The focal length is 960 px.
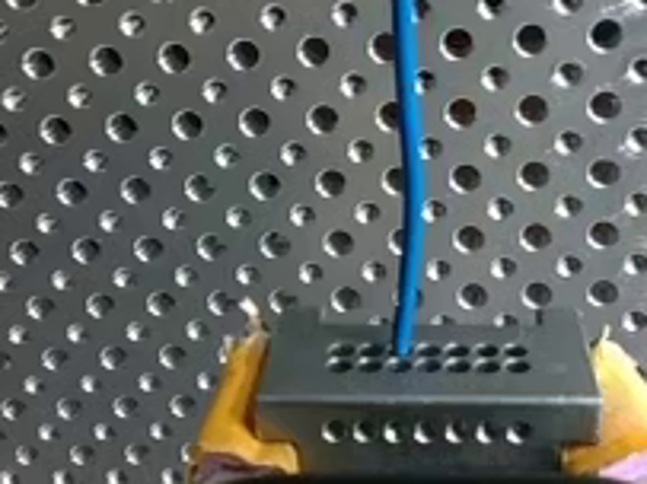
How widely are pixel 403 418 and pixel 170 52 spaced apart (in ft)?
0.635

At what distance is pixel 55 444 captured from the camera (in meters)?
0.351

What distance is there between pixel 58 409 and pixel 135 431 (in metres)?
0.027

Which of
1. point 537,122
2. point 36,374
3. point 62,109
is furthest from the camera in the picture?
point 36,374

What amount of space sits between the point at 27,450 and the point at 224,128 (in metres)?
0.152

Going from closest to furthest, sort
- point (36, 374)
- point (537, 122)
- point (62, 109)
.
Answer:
point (537, 122), point (62, 109), point (36, 374)

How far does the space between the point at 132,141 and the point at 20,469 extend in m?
0.140

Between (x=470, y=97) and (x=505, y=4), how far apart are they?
0.090ft

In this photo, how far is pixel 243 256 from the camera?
30.3cm

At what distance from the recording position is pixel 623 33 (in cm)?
25.3

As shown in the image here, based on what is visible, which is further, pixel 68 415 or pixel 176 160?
pixel 68 415

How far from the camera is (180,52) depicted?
0.281 m

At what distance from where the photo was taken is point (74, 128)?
0.960 ft

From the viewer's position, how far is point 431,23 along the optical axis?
26.0 centimetres

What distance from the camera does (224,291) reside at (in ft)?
1.017

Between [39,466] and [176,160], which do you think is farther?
[39,466]

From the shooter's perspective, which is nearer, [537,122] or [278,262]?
[537,122]

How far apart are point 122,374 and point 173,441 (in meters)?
0.031

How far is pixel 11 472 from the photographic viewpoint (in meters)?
0.364

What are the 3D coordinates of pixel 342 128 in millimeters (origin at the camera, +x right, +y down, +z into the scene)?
(6, -33, 278)

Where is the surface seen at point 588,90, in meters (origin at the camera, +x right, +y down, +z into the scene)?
(0.073, -0.042, 0.261)

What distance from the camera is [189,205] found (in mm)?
298

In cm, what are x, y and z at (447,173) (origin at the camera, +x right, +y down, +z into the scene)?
(3.6, -2.0, 27.9)
